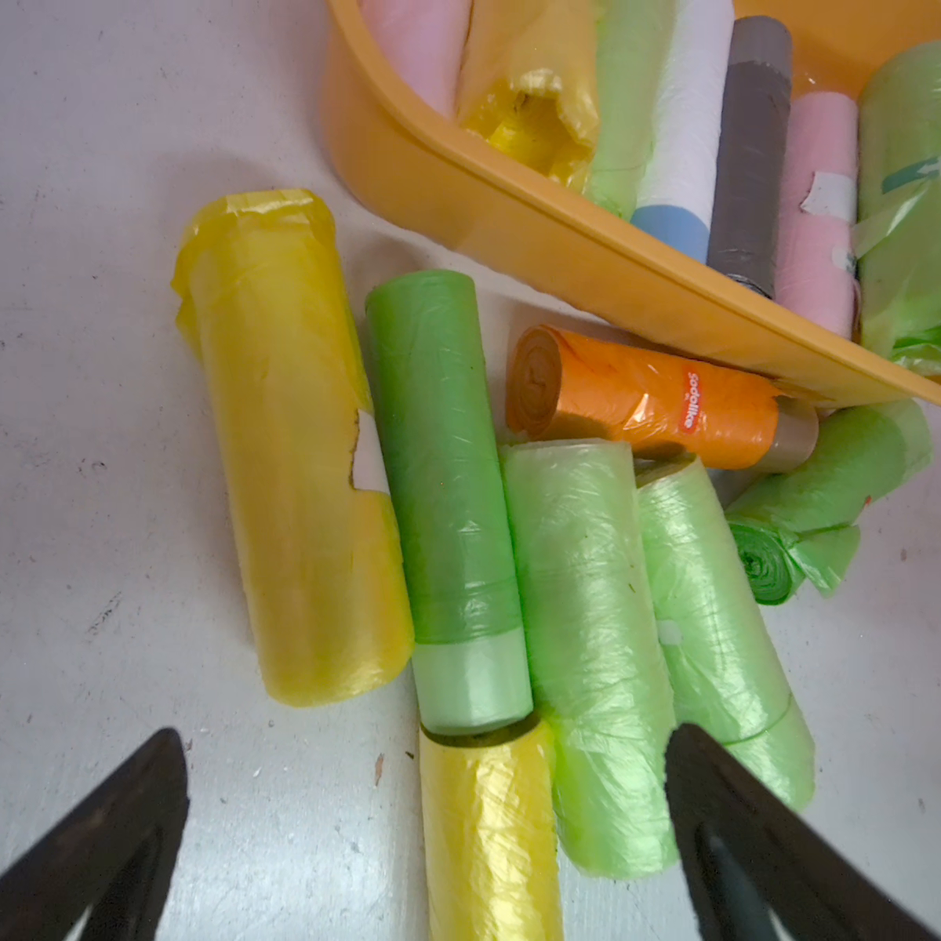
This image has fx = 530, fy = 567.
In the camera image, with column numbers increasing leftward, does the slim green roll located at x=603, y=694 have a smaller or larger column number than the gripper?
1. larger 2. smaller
2
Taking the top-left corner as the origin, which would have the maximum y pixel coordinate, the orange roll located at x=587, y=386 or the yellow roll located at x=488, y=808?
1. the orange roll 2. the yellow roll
2
